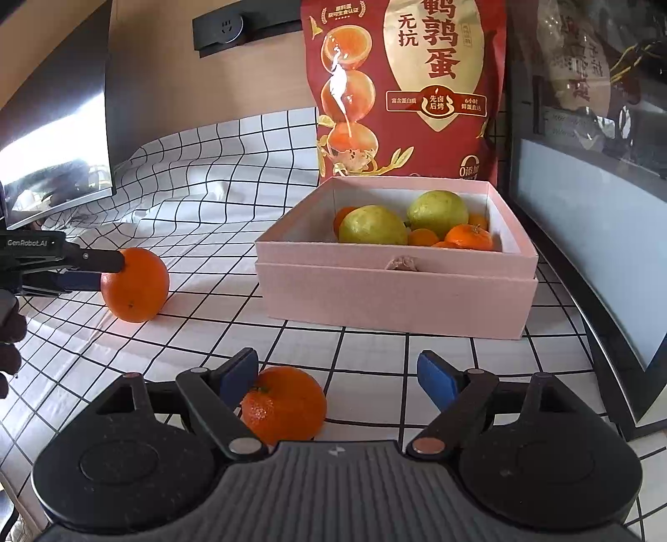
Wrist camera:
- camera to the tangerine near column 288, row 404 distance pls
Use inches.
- 5.2 inches
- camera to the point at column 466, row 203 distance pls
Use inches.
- 13.3 inches
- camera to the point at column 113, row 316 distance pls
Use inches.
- 10.6 inches
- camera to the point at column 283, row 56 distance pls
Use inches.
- 16.0 inches
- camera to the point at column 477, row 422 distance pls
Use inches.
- 2.5 inches
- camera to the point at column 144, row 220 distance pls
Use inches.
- 19.2 inches
